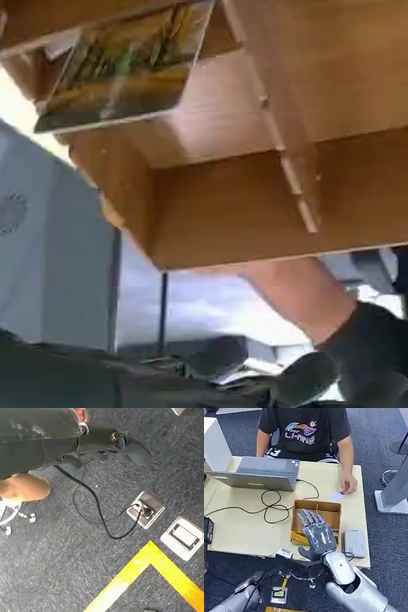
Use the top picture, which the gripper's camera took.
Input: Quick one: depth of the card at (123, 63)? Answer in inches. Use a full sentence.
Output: The z-distance from the camera to the card at (123, 63) is 8.4 inches.
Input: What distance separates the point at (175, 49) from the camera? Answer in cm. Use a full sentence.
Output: The point at (175, 49) has a depth from the camera of 20.5 centimetres.
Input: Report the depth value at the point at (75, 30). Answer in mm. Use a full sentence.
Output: From where the picture was taken, the point at (75, 30) is about 234 millimetres away.
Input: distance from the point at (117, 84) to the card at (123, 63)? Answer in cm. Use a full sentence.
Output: The estimated distance from the card at (123, 63) to the point at (117, 84) is 1.1 centimetres.
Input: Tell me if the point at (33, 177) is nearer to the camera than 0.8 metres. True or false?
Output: False.
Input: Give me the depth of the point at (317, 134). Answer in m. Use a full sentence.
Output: Relative to the camera, the point at (317, 134) sits at a depth of 0.310 metres.
